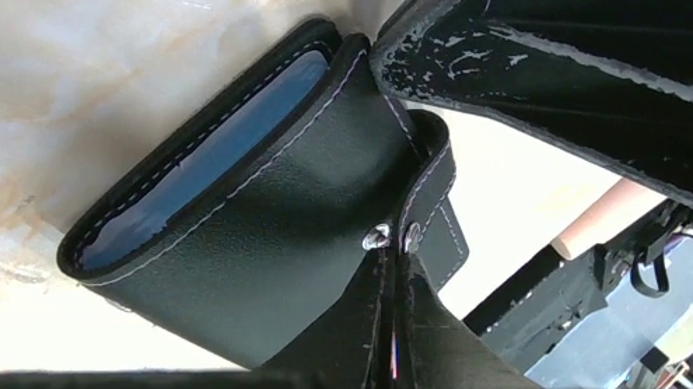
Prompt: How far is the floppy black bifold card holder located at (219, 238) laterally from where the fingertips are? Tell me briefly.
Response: For the floppy black bifold card holder: 3.7 cm left.

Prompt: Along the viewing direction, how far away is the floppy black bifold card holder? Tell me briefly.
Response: I'd say 12.8 cm.

